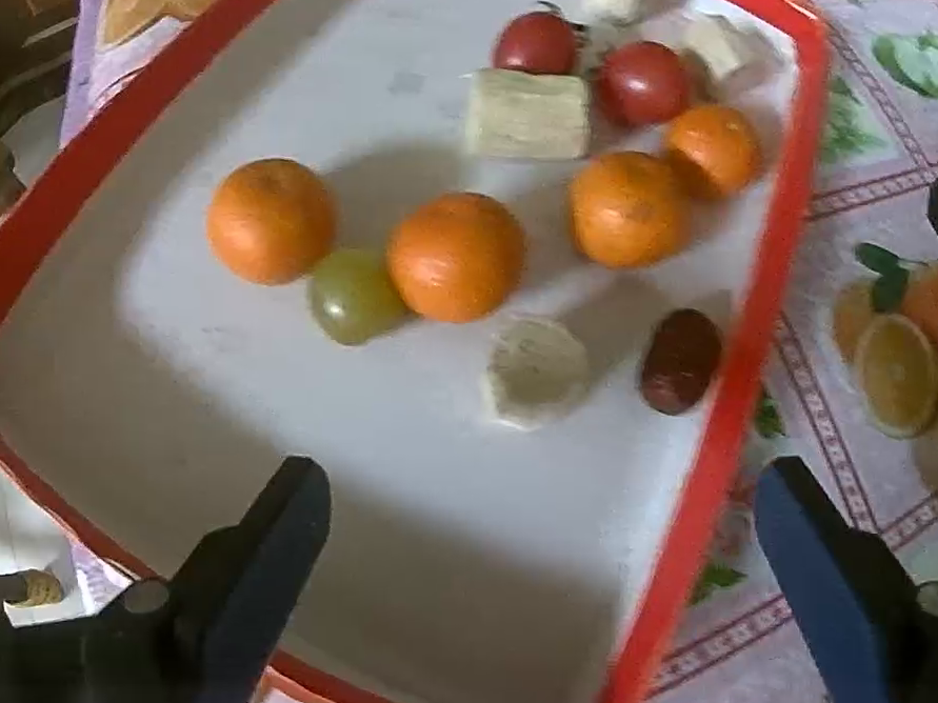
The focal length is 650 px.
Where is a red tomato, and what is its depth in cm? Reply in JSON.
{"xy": [640, 80], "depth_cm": 20.6}
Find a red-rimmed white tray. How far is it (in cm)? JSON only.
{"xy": [499, 588], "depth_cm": 15.2}
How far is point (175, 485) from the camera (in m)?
0.144
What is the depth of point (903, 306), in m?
0.223
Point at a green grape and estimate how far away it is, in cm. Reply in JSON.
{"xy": [353, 299], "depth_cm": 15.7}
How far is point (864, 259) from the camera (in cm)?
22.9
